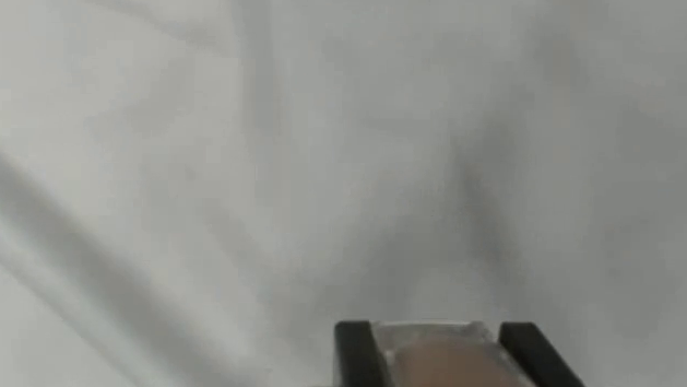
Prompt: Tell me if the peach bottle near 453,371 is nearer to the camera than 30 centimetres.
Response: Yes.

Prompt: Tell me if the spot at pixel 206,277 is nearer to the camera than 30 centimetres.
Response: Yes.

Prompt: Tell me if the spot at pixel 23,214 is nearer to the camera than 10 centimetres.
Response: No.

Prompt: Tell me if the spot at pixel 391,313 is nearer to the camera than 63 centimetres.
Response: Yes.

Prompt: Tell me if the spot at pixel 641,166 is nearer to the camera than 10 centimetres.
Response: No.

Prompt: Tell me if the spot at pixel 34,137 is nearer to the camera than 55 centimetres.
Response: Yes.

